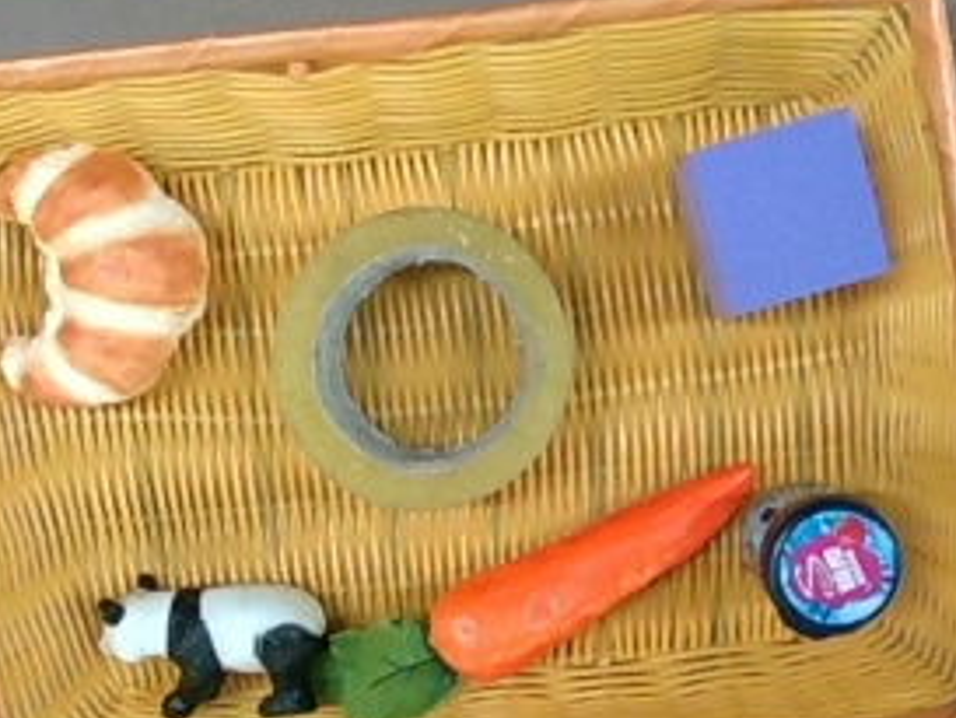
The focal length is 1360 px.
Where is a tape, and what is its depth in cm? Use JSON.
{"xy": [390, 471], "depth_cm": 50.4}
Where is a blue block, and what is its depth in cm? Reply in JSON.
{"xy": [779, 204], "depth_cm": 48.2}
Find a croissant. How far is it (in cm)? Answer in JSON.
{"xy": [127, 250], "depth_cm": 49.6}
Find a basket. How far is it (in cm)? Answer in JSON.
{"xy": [548, 117], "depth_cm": 53.0}
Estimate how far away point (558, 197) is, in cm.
54.4
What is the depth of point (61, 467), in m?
0.55
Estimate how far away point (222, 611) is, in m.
0.53
